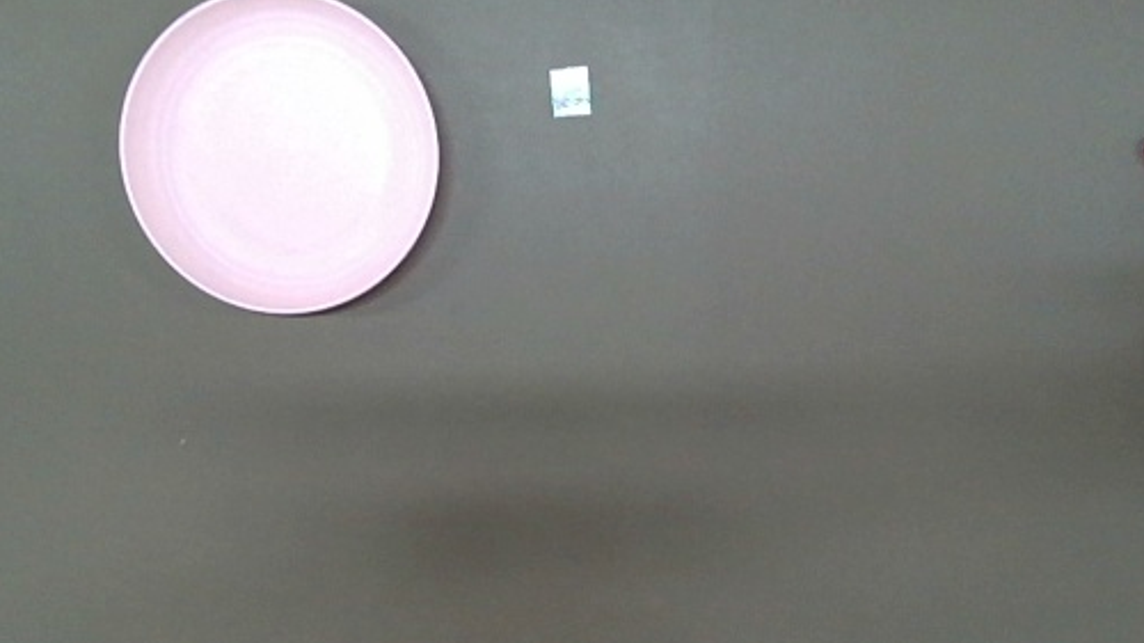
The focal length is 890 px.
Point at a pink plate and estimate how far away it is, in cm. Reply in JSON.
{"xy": [282, 152], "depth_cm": 56.7}
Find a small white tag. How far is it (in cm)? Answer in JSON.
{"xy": [573, 90], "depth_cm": 56.1}
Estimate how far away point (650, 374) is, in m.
0.59
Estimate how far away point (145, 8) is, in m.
0.56
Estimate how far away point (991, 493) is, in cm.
59.7
